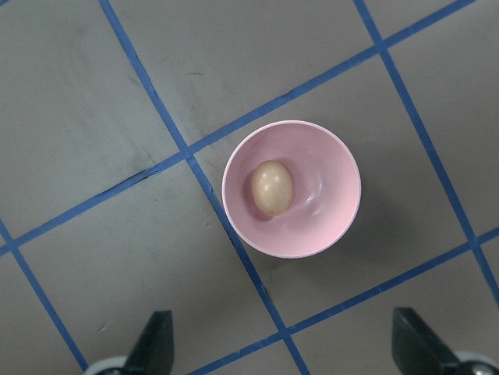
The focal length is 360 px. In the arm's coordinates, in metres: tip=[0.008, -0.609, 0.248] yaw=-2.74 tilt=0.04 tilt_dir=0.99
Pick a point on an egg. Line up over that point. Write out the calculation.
Egg: pixel (271, 189)
Where the gripper would land: (269, 217)
Error right in the picture ≈ 0.002 m
Error up in the picture ≈ 0.031 m
Picture right, in the arm's axes = (cos(yaw), sin(yaw)) = (cos(-2.74), sin(-2.74)) = (-0.920, -0.391)
Picture up, in the arm's axes = (-sin(yaw), cos(yaw)) = (0.391, -0.920)
Move = error right * picture right + error up * picture up = 0.002 * (-0.920, -0.391) + 0.031 * (0.391, -0.920) = (0.010, -0.029) m
New position = tip + move = (0.008, -0.609) + (0.010, -0.029) = (0.018, -0.638) m
Length of the move = sqrt(0.010^2 + (-0.029)^2) = 0.031 m
Lined up already (within 0.02 m)? 0.031 >= 0.02, so no
